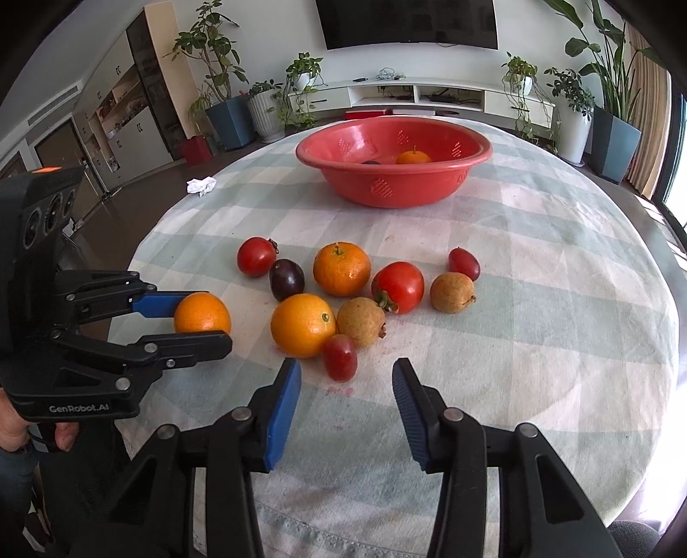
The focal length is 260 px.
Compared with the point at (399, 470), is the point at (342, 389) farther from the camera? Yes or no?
Yes.
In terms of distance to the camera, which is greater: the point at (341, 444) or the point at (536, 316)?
point at (536, 316)
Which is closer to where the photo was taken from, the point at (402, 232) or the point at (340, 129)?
point at (402, 232)
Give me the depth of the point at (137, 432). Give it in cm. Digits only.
12.5
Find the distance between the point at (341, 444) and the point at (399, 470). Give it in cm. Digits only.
3.2
